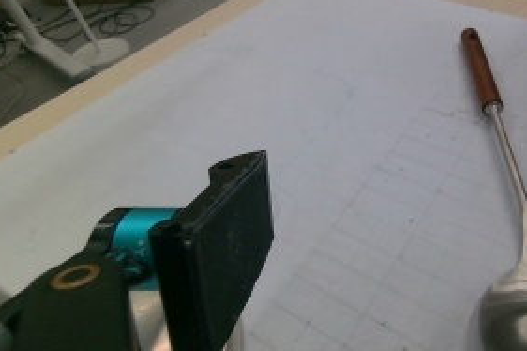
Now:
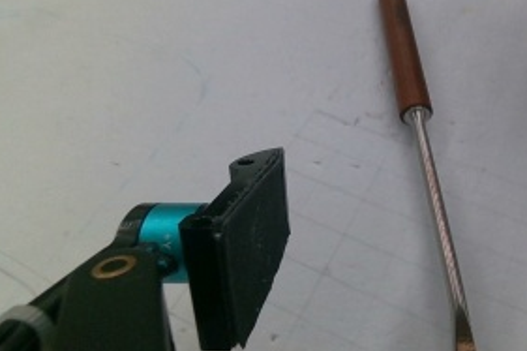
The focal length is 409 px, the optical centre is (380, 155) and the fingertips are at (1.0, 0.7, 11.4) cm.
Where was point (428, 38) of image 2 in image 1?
[497, 67]
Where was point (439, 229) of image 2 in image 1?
[511, 170]
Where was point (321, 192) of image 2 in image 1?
[432, 152]
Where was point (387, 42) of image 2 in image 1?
[469, 68]
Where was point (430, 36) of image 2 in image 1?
[498, 66]
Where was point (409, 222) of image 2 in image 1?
[490, 169]
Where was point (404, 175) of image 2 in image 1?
[485, 144]
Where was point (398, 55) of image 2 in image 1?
[478, 74]
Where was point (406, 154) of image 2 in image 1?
[486, 133]
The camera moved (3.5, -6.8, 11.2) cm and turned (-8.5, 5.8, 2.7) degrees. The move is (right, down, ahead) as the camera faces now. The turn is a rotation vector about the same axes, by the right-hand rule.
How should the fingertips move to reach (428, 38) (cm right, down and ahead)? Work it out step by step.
Match in image 1: (497, 67)
Lens distortion: small
Without the rotation = (497, 67) rotated by (8.5, -5.8, -2.7) degrees = (452, -1)
Shift in y = -1 - 38 = -39 px
Pixels from centre = -1 - 155 = -156 px
Depth = (focal length * move down - pixels from centre * move ahead) / shift = (409 * (-6.8) - (-156) * 11.2) / (-39) = (-2781.2 - (-1747.2)) / (-39) = -1034 / (-39) = 26.5 cm
Right of the camera = (x - centre x) * depth / focal length = (428 - 380) * 26.5 / 409 = 3.1 cm
Down from the camera = (y - centre y) * depth / focal length = (38 - 155) * 26.5 / 409 = -7.6 cm
Offset = (right, down, depth) - fingertips = (3.1, -7.6, 26.5) - (1.0, 0.7, 11.4) = (2.1, -8.3, 15.1) cm
Would closing now pinch that exact spot? no
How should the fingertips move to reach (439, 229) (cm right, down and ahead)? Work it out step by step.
Match in image 1: (511, 170)
Lens distortion: small
Without the rotation = (511, 170) rotated by (8.5, -5.8, -2.7) degrees = (466, 104)
Shift in y = 104 - 229 = -125 px
Pixels from centre = 104 - 155 = -51 px
Depth = (focal length * move down - pixels from centre * move ahead) / shift = (409 * (-6.8) - (-51) * 11.2) / (-125) = (-2781.2 - (-571.2)) / (-125) = -2210 / (-125) = 17.7 cm
Right of the camera = (x - centre x) * depth / focal length = (439 - 380) * 17.7 / 409 = 2.6 cm
Down from the camera = (y - centre y) * depth / focal length = (229 - 155) * 17.7 / 409 = 3.2 cm
Offset = (right, down, depth) - fingertips = (2.6, 3.2, 17.7) - (1.0, 0.7, 11.4) = (1.6, 2.5, 6.3) cm
Would closing now pinch that exact spot? no
